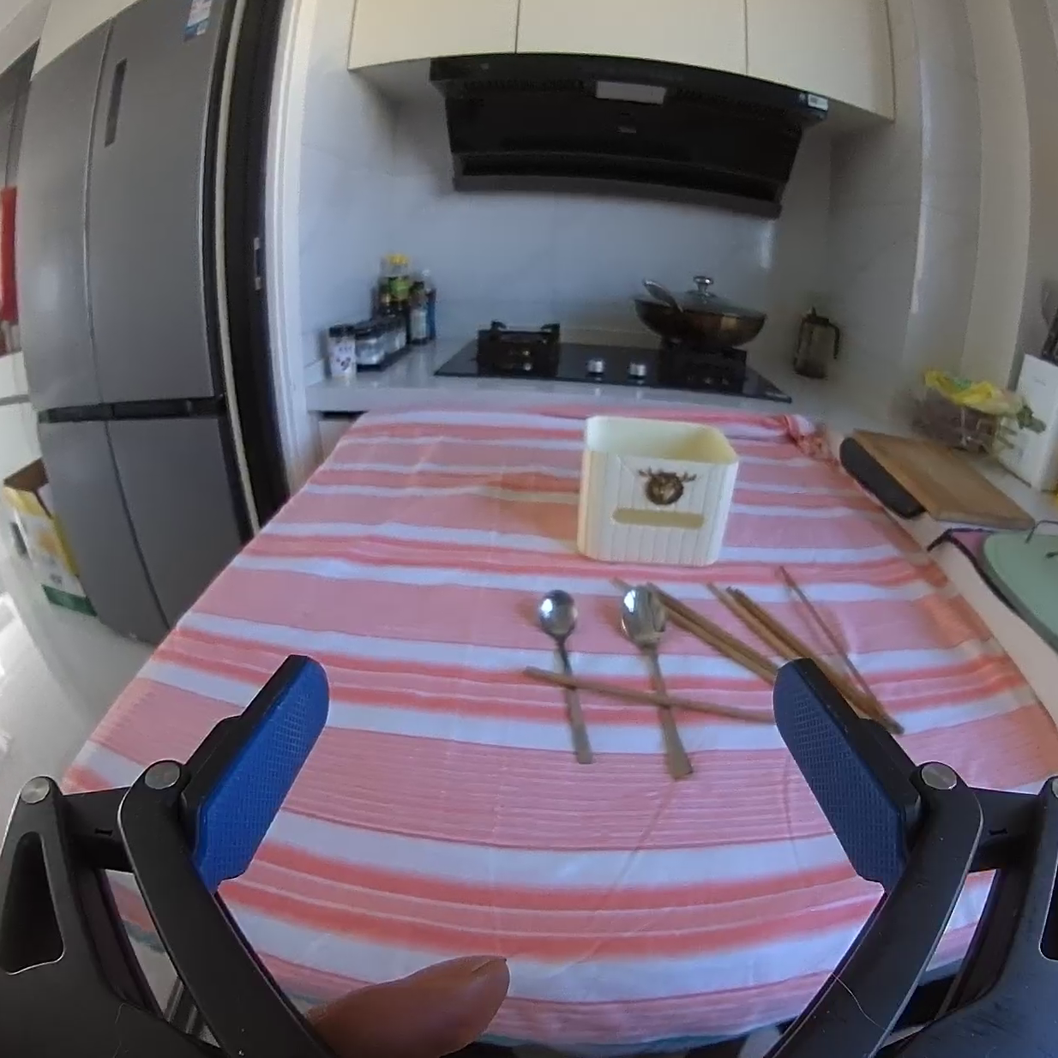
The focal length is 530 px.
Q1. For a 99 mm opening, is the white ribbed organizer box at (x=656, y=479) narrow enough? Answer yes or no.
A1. No.

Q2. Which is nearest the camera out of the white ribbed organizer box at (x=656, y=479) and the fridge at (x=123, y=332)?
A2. The white ribbed organizer box.

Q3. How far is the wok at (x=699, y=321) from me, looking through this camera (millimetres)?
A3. About 1043 mm.

